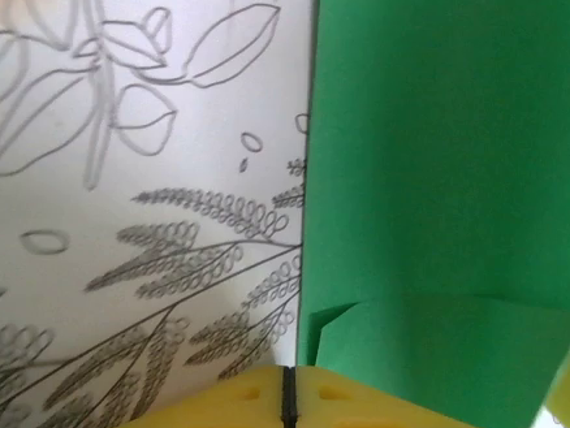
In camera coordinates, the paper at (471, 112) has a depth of 99 millimetres.
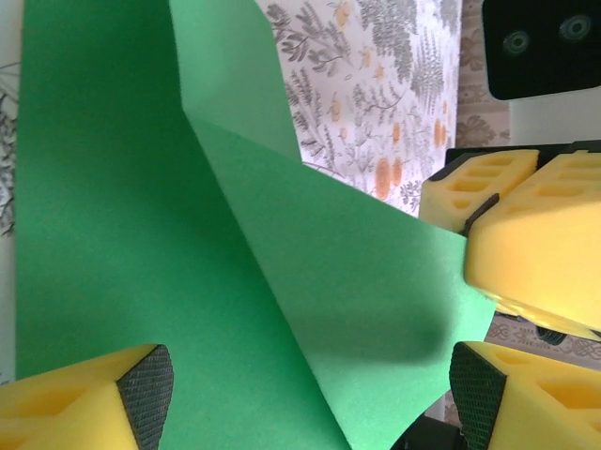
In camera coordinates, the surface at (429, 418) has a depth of 439 millimetres.
